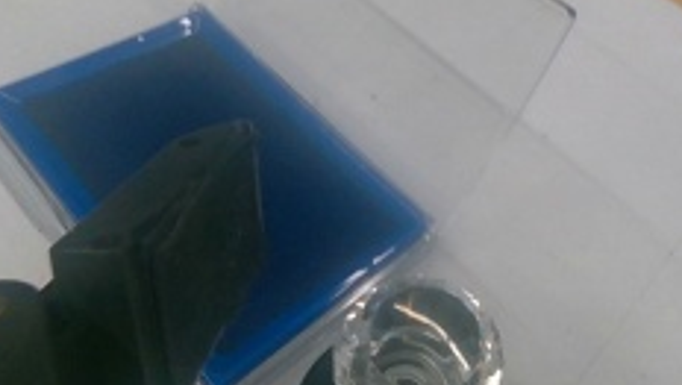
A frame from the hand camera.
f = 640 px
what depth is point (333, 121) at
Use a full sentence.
Point (333, 121) lies at roughly 25.4cm from the camera.
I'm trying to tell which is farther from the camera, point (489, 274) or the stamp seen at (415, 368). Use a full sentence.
Of point (489, 274) and the stamp seen at (415, 368), the camera is farther from point (489, 274).
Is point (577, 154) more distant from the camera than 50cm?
no
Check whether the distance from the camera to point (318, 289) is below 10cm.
no
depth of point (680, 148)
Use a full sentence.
The depth at point (680, 148) is 26.0cm.
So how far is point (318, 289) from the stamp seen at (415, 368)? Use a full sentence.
The distance separating point (318, 289) and the stamp seen at (415, 368) is roughly 7.4cm.
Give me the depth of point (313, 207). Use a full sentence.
The range from the camera to point (313, 207) is 21.4cm.
